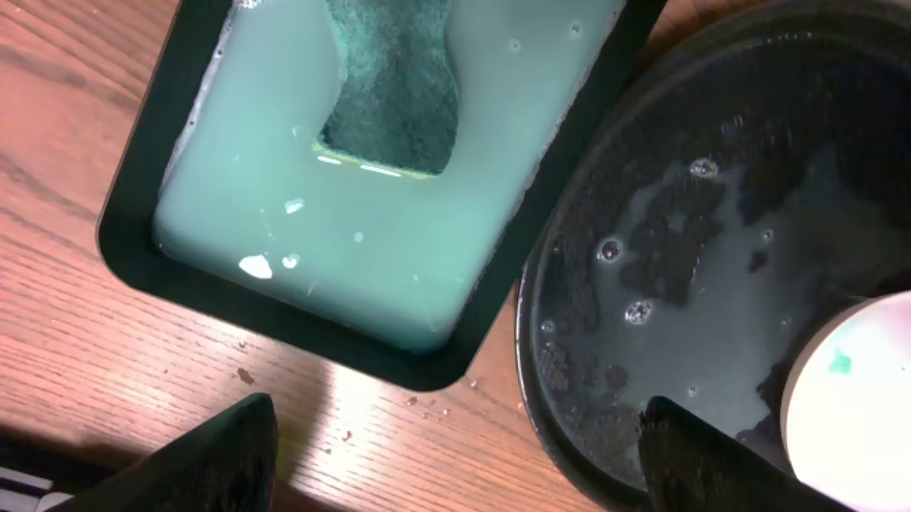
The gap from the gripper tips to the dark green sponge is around 6.8 inches.
